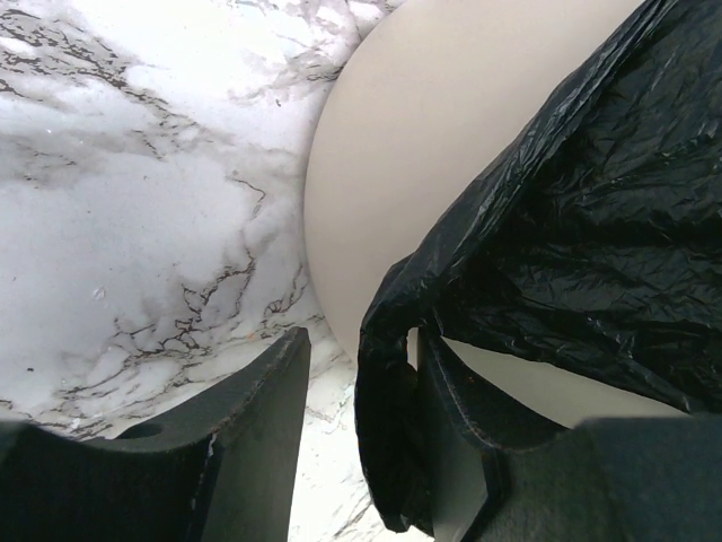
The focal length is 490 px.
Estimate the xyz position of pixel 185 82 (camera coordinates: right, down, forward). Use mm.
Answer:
(-59, -64, 168)

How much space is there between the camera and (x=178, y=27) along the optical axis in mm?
164

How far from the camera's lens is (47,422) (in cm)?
15.6

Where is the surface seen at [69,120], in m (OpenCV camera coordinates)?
(-0.086, -0.044, 0.148)

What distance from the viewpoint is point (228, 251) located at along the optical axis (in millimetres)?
189

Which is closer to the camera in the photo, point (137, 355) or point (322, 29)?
point (137, 355)

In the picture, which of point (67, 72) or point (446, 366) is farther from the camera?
point (67, 72)

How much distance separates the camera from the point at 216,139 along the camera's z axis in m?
0.178

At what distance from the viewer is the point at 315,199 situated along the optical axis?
0.196 meters

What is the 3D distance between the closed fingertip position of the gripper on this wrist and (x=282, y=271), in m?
0.070

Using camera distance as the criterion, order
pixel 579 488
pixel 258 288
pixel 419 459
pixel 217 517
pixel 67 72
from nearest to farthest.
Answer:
pixel 579 488 → pixel 217 517 → pixel 419 459 → pixel 67 72 → pixel 258 288

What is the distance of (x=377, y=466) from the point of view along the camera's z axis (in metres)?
0.121

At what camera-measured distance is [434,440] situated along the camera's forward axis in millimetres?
98

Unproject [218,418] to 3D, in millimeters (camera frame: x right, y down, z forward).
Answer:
(-23, 24, 80)

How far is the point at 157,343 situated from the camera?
0.176 metres

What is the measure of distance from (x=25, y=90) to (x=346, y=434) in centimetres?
19.4

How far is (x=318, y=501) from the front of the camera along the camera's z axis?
245 mm

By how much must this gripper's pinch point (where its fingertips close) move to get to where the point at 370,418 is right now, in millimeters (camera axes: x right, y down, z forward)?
(2, 16, -30)

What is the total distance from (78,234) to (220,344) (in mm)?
65

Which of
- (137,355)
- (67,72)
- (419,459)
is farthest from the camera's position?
(137,355)

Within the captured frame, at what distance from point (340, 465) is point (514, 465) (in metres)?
0.223

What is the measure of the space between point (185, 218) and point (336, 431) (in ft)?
0.429

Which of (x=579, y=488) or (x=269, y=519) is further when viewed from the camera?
(x=269, y=519)

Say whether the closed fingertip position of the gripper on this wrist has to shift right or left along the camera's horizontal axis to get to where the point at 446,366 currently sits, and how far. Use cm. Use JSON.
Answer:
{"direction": "right", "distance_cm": 1.8}

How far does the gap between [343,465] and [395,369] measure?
0.155 meters

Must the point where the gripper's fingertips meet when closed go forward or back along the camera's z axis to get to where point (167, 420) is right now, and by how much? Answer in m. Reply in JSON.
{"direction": "back", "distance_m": 0.069}
